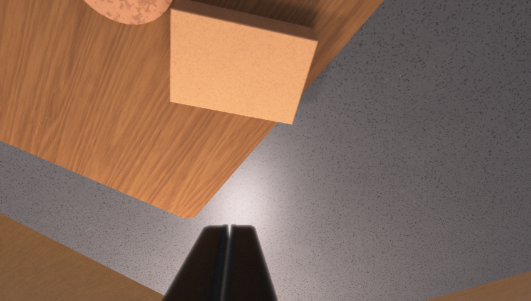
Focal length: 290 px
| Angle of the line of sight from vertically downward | 38° |
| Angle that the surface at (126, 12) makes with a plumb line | 90° |
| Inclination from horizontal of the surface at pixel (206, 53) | 0° |
